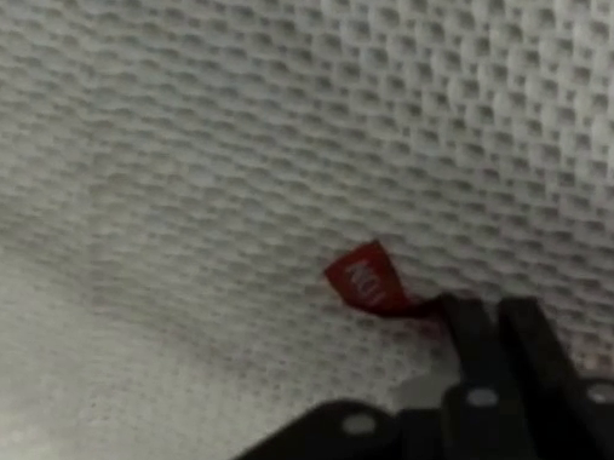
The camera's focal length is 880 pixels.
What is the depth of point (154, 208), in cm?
18.9
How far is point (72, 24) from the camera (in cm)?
17.0
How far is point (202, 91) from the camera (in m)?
0.170
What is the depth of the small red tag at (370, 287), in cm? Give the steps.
True span ≈ 1.6 cm
Edges: (349, 251), (387, 316)
Span in pixels = √((387 - 349)² + (316 - 251)²) = 75 px
Depth = focal length · true span / span in pixels = 880 · 1.6 / 75 = 18.8 cm
